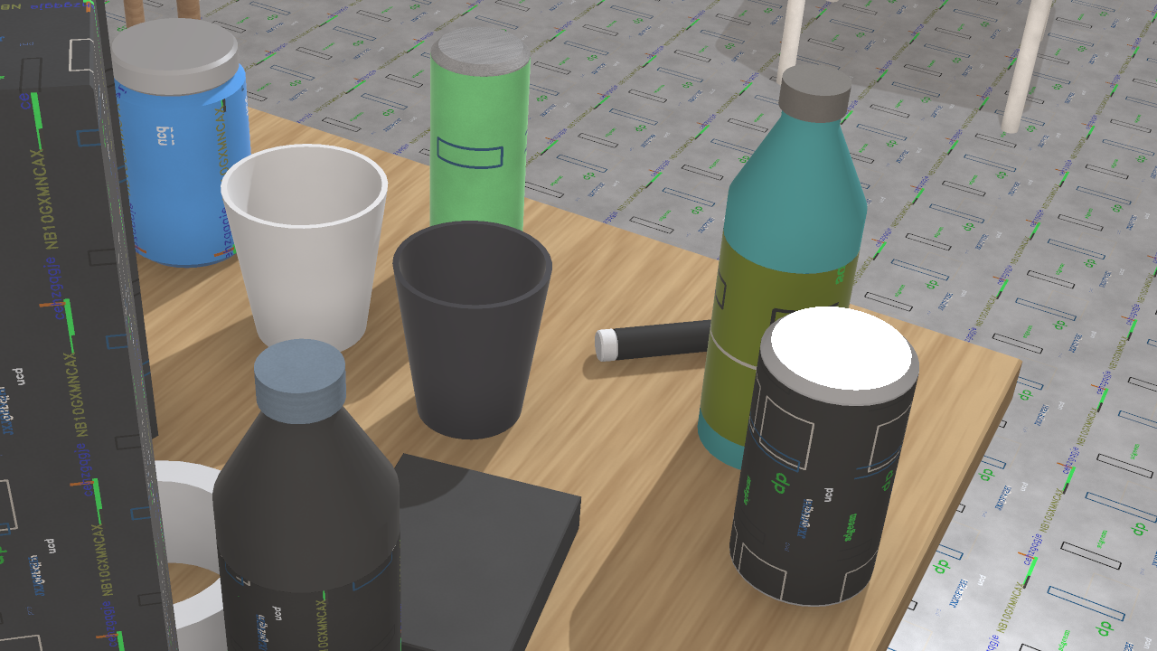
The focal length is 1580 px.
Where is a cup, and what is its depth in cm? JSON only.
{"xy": [471, 341], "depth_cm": 73.7}
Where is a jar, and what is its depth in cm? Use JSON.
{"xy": [180, 136], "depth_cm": 83.5}
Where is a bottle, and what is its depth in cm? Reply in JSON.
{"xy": [781, 244], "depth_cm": 69.8}
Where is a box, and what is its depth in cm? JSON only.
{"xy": [476, 555], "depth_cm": 68.6}
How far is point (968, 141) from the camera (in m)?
2.558
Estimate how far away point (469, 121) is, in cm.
83.5
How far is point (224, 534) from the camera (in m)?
0.544
